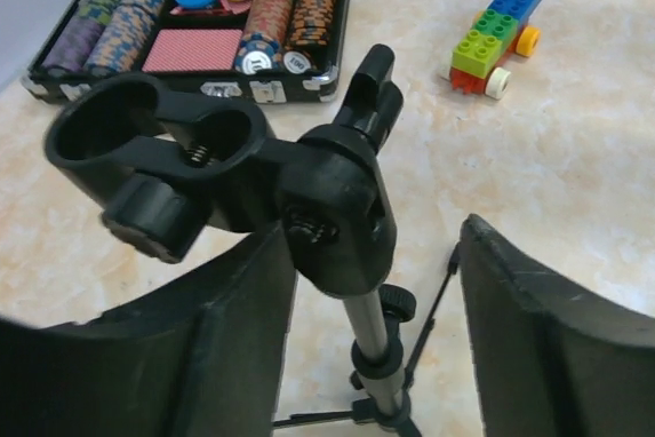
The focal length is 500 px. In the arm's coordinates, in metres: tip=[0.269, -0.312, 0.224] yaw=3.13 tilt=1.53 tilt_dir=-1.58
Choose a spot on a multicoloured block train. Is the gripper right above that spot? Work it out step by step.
Multicoloured block train: at (500, 36)
Going straight down, the gripper lands at: (412, 392)
Error right in the image ≈ 0.091 m
Error up in the image ≈ 0.274 m
Image right, in the arm's axes = (cos(yaw), sin(yaw)) = (cos(3.13), sin(3.13)) = (-1.000, 0.012)
Image up, in the arm's axes = (-sin(yaw), cos(yaw)) = (-0.012, -1.000)
Move = error right × image right + error up × image up = 0.091 × (-1.000, 0.012) + 0.274 × (-0.012, -1.000) = (-0.094, -0.273) m
Goal = tip + move = (0.269, -0.312) + (-0.094, -0.273) = (0.175, -0.585) m
Distance to move = √((-0.094)² + (-0.273)²) = 0.289 m
Lined up (within 0.02 m)? 0.289 ≥ 0.02, so no
